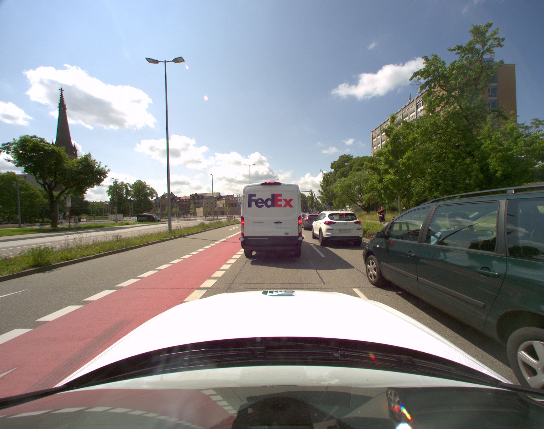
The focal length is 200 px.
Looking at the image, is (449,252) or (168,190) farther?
(168,190)

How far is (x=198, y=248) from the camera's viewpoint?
8992 mm

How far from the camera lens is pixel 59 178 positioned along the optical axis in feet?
85.1

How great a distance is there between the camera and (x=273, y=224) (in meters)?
6.35

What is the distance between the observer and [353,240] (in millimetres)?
9385

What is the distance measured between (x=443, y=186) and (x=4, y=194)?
128 metres

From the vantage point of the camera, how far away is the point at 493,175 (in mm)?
15840

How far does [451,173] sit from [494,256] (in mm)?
20172

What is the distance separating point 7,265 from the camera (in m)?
5.51

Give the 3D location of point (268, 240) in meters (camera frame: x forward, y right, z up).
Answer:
(6.22, -0.22, -0.81)

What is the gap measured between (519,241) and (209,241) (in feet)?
37.5

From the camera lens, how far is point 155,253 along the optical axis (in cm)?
791

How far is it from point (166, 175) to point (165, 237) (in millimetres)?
4478

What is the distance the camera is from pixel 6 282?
4.62m

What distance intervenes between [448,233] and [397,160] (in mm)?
7367

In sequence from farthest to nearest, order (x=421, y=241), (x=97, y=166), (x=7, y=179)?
1. (x=7, y=179)
2. (x=97, y=166)
3. (x=421, y=241)

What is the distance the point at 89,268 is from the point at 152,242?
187 inches

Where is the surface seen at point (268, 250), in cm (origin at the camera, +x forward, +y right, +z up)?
(739, -26, -133)

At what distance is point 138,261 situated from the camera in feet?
22.0

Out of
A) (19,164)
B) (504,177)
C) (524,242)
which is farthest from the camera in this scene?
(19,164)

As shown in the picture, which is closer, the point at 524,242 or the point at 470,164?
the point at 524,242

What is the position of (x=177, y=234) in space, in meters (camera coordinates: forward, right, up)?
(13.35, -6.46, -1.38)

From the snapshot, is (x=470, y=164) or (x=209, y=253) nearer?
(x=209, y=253)
